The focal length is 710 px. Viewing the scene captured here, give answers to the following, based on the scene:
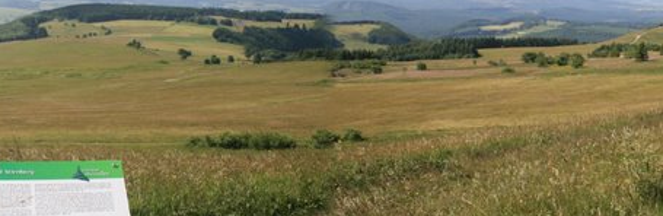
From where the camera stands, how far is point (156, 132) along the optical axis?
42.4m

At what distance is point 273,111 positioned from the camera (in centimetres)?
5503

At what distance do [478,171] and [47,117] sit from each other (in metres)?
50.0

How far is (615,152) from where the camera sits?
11141 millimetres

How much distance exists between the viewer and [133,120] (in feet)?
168

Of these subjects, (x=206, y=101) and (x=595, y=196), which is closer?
(x=595, y=196)

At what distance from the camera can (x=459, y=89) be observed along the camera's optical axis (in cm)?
6840

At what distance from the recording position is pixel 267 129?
132 ft

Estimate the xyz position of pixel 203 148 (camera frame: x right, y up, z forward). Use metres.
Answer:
(-5.70, -1.76, 31.53)

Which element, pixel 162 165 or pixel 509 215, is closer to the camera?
pixel 509 215

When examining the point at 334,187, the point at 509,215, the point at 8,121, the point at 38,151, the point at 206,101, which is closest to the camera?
the point at 509,215

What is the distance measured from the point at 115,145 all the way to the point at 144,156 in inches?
788

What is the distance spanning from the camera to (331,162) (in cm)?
1477

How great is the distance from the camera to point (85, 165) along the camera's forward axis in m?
6.42

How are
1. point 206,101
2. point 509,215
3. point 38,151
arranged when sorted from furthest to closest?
point 206,101 > point 38,151 > point 509,215

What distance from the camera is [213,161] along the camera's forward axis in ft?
49.7

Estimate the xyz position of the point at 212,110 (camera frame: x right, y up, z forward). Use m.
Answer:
(-9.98, -0.15, 59.06)

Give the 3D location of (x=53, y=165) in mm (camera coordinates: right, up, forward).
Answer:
(-2486, -511, 6326)

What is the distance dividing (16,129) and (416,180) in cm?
3892

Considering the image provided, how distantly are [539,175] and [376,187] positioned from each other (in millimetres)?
3136

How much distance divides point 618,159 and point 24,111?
2487 inches

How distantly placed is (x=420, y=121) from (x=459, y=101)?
14.3 metres

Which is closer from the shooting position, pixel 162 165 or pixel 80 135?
pixel 162 165
